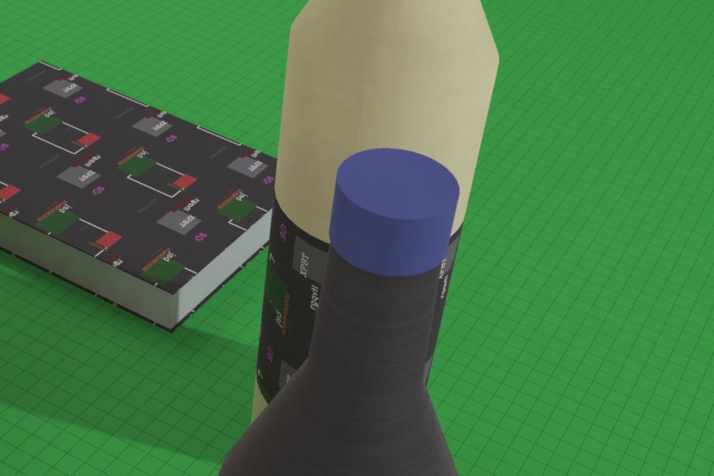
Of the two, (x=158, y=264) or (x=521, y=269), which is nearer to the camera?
(x=158, y=264)

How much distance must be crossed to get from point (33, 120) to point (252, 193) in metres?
0.160

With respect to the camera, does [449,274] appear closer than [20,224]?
Yes

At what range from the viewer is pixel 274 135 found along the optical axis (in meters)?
0.850

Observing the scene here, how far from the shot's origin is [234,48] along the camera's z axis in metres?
0.946

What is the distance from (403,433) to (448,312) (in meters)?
0.406

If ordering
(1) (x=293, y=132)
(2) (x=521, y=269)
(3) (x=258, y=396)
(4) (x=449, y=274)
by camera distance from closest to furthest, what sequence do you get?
(1) (x=293, y=132), (4) (x=449, y=274), (3) (x=258, y=396), (2) (x=521, y=269)

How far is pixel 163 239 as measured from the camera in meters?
0.689

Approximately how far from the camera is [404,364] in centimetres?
29.9

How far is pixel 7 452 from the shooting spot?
585mm

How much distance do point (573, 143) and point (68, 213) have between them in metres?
0.396

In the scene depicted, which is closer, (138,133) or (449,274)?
(449,274)

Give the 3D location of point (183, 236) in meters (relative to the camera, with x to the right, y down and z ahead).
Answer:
(-0.103, -0.001, 0.693)

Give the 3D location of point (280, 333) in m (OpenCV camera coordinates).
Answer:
(-0.036, 0.045, 0.546)

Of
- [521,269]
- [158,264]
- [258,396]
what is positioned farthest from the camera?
[521,269]

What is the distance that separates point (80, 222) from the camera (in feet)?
2.268

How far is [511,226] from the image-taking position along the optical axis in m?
0.796

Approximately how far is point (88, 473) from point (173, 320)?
0.116m

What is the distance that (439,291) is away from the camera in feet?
1.751

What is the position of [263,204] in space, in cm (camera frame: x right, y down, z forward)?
(-5.8, -2.1, 72.9)

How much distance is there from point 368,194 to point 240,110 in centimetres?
61.0

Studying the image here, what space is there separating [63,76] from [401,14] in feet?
1.435

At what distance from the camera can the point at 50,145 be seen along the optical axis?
2.465 feet
